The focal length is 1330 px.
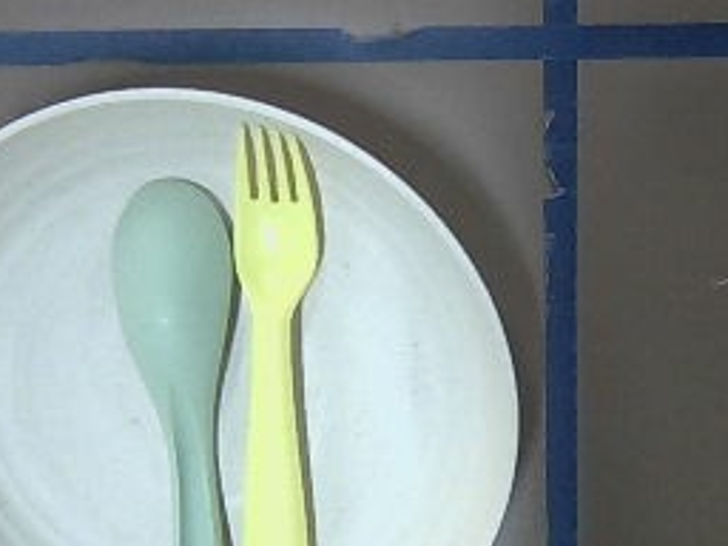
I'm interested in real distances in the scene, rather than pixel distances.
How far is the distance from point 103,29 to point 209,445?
130mm

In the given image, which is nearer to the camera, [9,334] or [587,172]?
[587,172]

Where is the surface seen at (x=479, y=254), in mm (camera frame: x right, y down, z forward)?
(36, -6, 415)

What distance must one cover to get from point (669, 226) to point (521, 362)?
6.4 centimetres

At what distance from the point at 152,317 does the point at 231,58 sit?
8.1 centimetres

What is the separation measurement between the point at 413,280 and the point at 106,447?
11.6 cm

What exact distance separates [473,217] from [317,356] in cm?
6.7

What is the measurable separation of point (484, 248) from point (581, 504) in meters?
0.09

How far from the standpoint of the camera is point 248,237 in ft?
1.33

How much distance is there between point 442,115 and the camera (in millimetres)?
406

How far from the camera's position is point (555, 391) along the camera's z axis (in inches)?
16.60

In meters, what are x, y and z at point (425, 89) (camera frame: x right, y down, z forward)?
(0.019, -0.055, 0.405)

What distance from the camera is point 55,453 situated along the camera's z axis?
0.45 metres

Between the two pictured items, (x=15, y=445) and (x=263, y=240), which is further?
(x=15, y=445)

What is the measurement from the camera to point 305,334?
0.42 metres

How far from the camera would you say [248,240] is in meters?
0.41

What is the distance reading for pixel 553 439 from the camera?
0.43 meters

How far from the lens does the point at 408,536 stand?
431mm

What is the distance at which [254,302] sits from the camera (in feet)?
1.36

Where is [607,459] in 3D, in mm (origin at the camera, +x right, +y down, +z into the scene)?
(79, 60, 425)
